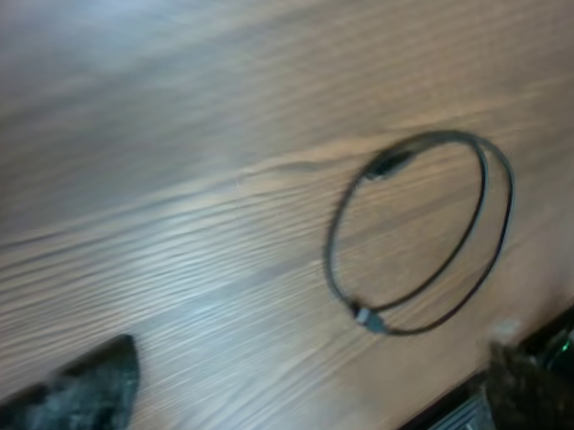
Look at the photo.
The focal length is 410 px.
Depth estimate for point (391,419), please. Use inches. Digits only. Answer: 17.4
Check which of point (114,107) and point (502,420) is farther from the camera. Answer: point (114,107)
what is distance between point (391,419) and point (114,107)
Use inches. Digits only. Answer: 16.7
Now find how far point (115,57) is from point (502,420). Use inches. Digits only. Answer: 7.2
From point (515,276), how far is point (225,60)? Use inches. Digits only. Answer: 16.1
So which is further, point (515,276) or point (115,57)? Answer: point (515,276)
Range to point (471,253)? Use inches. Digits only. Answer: 14.7
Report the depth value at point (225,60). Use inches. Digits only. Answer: 7.6
